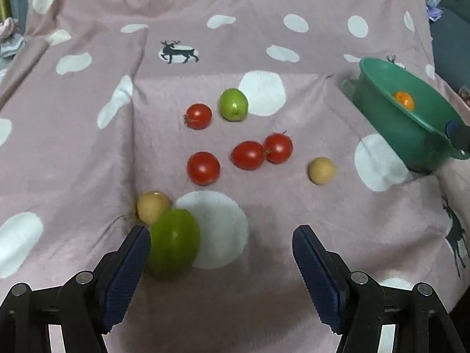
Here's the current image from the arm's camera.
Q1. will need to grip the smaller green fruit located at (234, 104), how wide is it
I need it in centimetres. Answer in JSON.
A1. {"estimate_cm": 3.4}

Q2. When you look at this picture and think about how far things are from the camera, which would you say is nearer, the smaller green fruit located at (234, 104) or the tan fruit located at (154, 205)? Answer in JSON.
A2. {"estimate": "tan fruit"}

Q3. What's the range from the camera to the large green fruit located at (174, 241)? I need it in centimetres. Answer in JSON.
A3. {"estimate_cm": 14.7}

